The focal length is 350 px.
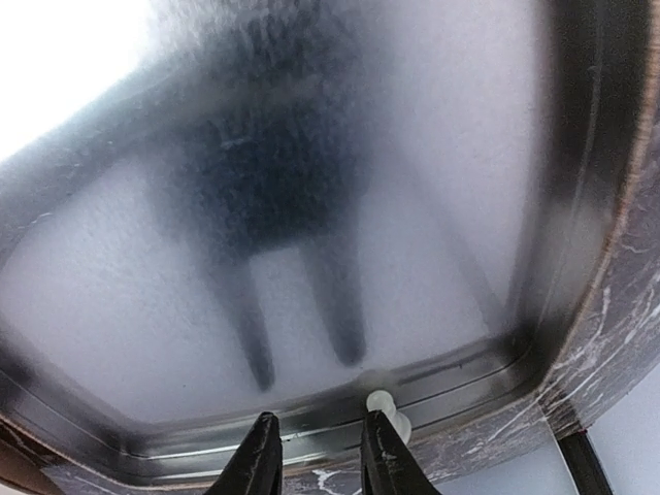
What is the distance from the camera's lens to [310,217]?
0.060 metres

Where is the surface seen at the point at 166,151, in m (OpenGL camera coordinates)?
(-0.023, 0.015, -0.048)

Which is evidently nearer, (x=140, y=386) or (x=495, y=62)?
(x=495, y=62)

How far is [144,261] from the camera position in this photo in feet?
0.200

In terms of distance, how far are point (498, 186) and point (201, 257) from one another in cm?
5.8

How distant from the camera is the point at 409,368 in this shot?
0.100m

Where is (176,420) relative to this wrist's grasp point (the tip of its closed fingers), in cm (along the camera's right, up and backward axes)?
(-5.1, -0.8, -1.3)

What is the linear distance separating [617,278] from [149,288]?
0.143 m

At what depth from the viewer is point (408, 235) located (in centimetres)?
6.6

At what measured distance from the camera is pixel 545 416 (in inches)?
7.33

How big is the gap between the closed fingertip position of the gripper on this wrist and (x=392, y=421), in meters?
0.023

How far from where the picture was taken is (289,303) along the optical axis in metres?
0.074

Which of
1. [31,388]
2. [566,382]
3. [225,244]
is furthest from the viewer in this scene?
[566,382]

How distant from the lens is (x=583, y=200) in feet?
0.203

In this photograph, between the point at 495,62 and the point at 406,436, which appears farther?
the point at 406,436

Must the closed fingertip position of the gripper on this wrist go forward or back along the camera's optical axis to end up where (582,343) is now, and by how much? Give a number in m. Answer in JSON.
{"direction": "forward", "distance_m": 0.027}

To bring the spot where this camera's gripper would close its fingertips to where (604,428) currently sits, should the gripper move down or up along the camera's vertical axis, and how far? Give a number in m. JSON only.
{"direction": "down", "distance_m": 0.171}

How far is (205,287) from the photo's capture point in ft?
0.220

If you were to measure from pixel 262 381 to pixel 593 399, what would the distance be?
0.267 meters

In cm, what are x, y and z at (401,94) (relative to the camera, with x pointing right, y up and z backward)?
(1.2, 2.3, -4.8)

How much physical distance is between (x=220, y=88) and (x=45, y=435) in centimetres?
12.2

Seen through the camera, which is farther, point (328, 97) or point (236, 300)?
point (236, 300)

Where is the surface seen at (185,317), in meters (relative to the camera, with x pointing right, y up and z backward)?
(-0.029, -0.015, -0.072)

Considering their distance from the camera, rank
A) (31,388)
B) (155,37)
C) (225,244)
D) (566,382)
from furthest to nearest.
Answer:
(566,382) > (31,388) > (225,244) > (155,37)

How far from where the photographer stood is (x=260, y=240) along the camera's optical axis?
0.203 feet

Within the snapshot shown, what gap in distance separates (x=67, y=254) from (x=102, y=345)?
31 millimetres

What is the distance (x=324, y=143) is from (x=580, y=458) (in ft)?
1.672
